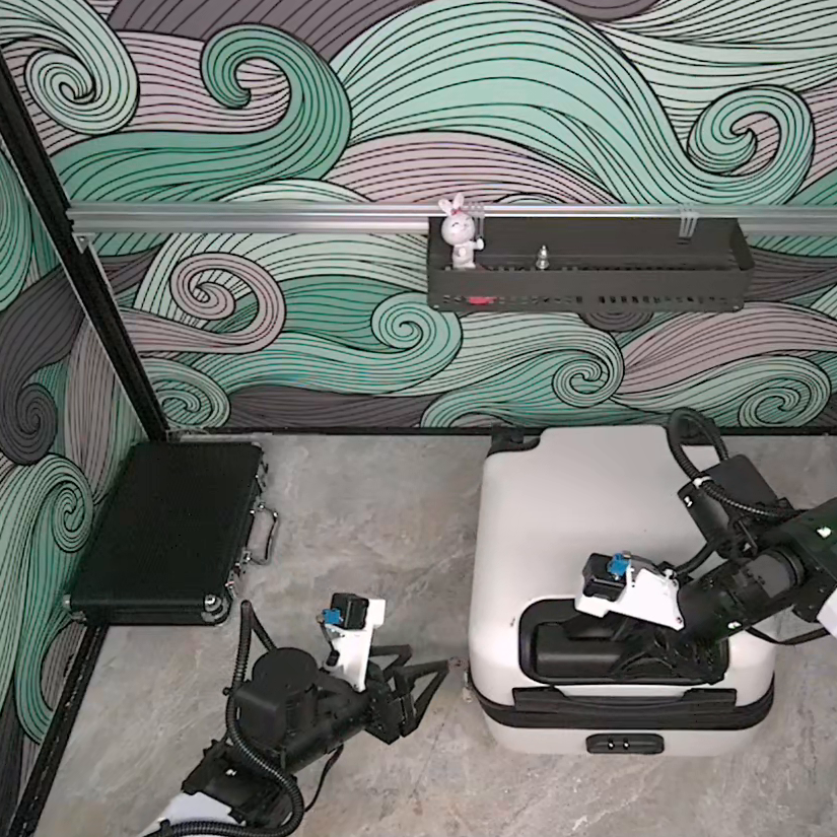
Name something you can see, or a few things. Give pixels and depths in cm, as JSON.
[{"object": "black flat case", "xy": [172, 526], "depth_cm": 104.9}, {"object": "white bunny figurine", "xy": [458, 227], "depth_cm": 89.8}]
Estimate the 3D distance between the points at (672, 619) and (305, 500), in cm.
68.1
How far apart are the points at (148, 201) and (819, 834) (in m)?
1.131
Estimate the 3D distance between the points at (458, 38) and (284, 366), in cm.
54.1
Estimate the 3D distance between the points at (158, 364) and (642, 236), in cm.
76.1
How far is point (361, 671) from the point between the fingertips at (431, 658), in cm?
10.8
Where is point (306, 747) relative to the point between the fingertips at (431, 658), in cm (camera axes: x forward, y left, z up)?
-12.5, 10.8, -5.3
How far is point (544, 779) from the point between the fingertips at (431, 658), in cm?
21.2
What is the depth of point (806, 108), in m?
0.882
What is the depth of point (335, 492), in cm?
116.4
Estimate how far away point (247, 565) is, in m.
1.048
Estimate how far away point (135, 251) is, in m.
1.026
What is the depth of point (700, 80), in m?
0.857
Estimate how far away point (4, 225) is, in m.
0.884
